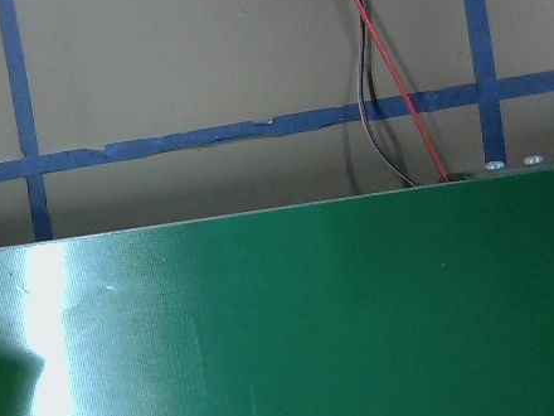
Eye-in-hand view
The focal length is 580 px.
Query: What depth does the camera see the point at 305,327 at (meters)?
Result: ~0.236 meters
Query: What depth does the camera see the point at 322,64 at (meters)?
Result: ~0.296 meters
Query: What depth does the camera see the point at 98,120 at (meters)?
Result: ~0.307 meters
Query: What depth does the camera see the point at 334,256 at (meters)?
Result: ~0.234 meters
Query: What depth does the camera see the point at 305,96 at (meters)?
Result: ~0.297 meters
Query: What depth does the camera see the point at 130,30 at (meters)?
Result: ~0.303 meters
